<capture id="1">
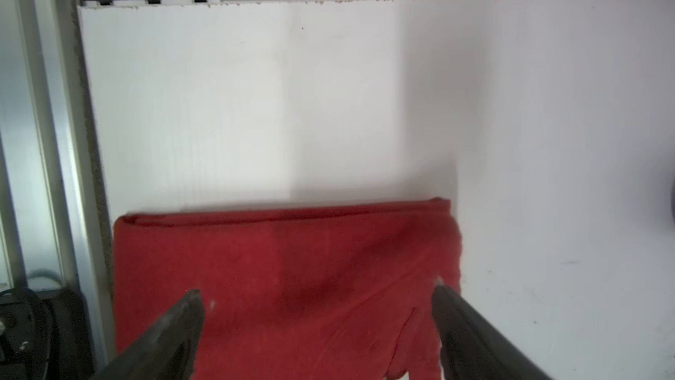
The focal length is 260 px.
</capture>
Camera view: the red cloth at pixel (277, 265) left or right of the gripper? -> Left
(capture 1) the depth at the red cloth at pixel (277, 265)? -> 0.161 meters
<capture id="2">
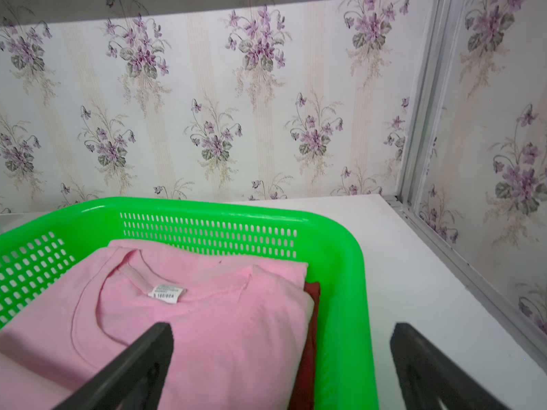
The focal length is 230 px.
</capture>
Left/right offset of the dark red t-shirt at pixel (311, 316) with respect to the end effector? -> 0.030 meters to the right
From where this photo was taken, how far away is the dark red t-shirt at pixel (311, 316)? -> 0.205 meters
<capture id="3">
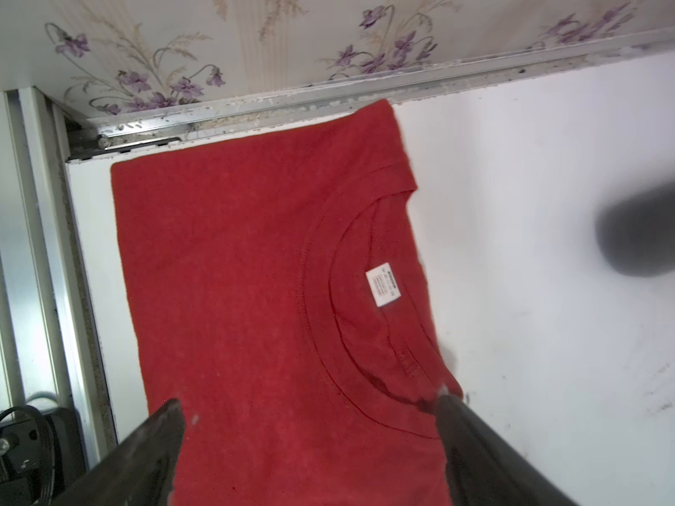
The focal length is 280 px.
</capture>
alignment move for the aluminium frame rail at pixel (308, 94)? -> 0.005 meters to the left, 0.090 meters up
